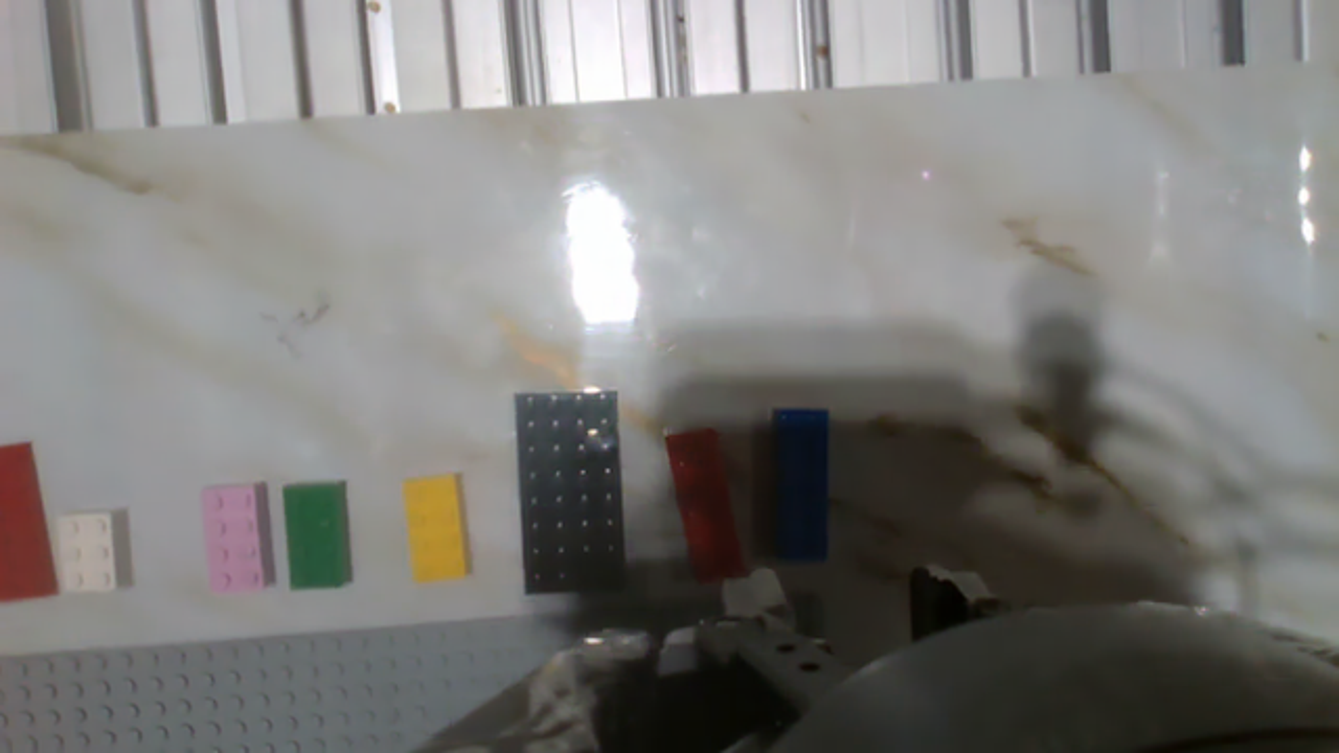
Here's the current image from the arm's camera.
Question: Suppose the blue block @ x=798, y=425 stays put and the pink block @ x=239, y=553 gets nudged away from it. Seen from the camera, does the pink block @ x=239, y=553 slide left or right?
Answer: left

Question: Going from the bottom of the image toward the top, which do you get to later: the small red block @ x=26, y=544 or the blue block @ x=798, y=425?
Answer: the blue block

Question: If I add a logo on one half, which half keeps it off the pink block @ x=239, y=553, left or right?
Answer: right

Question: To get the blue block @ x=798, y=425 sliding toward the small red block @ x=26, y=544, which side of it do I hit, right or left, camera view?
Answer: right

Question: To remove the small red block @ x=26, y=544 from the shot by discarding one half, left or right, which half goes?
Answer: left

